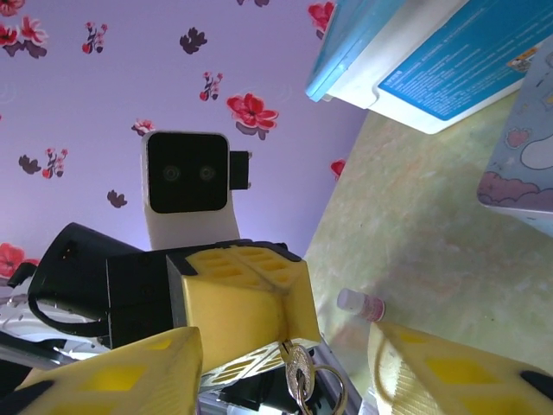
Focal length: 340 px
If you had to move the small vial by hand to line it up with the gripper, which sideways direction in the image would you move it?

left

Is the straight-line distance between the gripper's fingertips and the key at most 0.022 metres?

yes

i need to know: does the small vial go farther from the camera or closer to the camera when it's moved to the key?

closer

